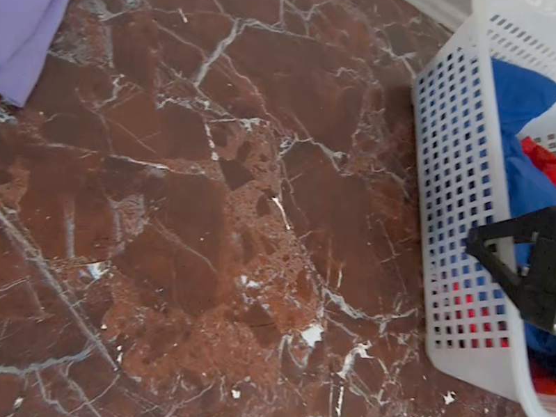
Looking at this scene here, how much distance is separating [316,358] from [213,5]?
28.2 centimetres

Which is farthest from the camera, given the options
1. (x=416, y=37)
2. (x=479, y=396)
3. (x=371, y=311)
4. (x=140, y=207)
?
(x=416, y=37)

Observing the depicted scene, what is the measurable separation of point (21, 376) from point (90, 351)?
40 millimetres

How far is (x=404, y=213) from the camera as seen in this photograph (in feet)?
1.54

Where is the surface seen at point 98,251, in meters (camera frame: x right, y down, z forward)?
(-0.116, 0.026, 0.289)

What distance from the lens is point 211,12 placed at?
0.38 m

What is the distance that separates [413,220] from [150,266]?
0.27 meters

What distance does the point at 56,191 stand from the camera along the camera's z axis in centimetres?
28.1

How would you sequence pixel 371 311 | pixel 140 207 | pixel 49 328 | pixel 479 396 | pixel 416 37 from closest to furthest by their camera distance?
pixel 49 328
pixel 140 207
pixel 371 311
pixel 479 396
pixel 416 37

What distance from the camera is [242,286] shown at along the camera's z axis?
0.35m

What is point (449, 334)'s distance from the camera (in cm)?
42.0

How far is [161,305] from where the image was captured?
12.08 inches

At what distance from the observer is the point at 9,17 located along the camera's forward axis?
242mm

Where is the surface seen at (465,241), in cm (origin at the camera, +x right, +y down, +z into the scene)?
(15.3, 2.4, 41.5)

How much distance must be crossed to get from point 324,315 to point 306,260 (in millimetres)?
43

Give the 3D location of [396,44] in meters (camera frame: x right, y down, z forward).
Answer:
(0.126, -0.168, 0.523)

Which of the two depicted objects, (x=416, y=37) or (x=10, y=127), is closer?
(x=10, y=127)

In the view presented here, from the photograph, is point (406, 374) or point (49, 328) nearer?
point (49, 328)

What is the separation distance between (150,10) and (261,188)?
15.8cm

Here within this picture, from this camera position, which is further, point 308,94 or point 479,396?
point 479,396

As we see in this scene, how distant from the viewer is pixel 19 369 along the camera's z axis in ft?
0.82

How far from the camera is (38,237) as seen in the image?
26.9 centimetres

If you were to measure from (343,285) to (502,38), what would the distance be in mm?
291
